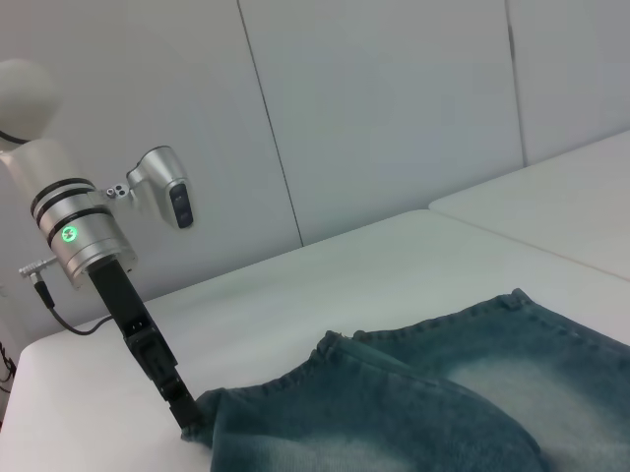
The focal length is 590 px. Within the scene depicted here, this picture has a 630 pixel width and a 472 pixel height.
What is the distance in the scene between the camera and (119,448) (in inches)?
19.91

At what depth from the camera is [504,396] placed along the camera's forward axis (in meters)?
0.447

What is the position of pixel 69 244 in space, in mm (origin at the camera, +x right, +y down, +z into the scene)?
(-179, 5, 428)

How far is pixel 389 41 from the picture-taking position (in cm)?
83.8

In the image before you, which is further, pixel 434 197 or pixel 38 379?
pixel 434 197

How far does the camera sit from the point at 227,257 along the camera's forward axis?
0.859 metres

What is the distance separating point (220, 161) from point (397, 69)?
0.283 m

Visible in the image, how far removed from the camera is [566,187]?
2.729 feet

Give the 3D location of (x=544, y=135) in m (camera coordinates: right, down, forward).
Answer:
(0.357, -0.164, 0.962)

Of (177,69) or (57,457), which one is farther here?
(177,69)

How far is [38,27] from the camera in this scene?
27.57 inches

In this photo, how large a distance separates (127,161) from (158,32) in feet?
0.547

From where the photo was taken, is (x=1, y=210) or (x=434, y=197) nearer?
(x=1, y=210)

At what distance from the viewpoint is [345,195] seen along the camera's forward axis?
0.887 metres

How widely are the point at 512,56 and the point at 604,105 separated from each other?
20.2 centimetres

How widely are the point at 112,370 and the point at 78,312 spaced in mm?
196

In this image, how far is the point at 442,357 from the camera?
0.514m
